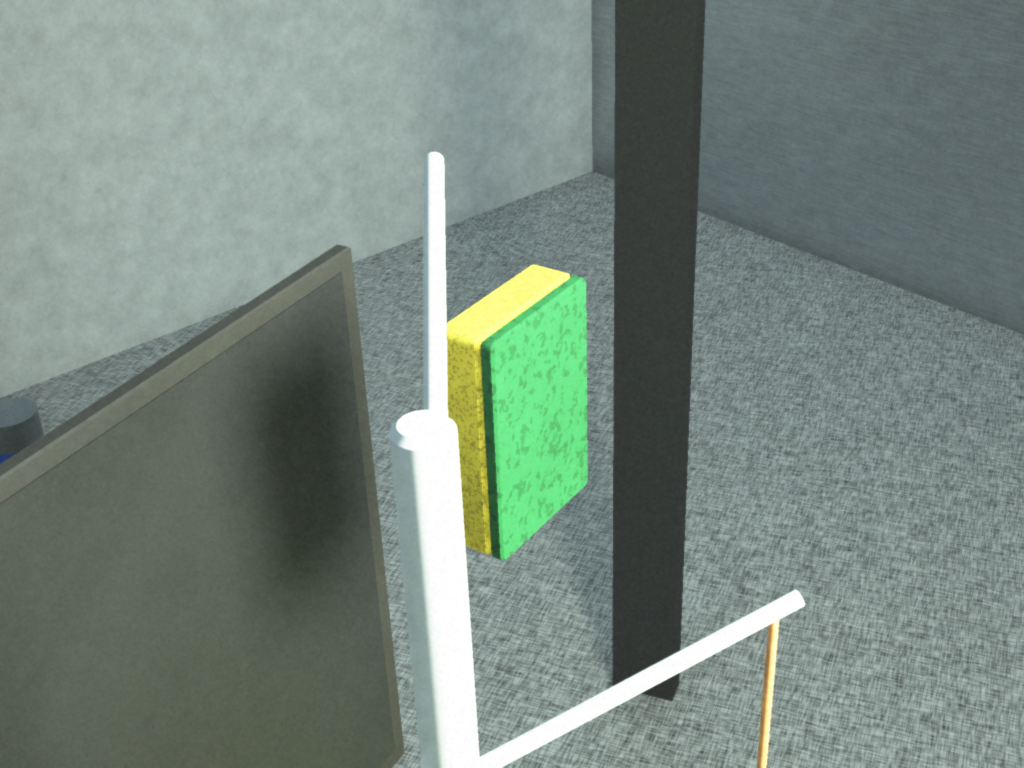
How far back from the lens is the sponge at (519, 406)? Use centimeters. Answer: 49.8
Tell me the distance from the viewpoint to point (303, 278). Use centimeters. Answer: 59.9
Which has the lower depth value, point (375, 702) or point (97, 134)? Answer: point (375, 702)
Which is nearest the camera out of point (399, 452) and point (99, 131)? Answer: point (399, 452)
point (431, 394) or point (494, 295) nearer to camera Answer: point (431, 394)
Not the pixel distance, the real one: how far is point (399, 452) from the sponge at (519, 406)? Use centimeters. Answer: 18.7
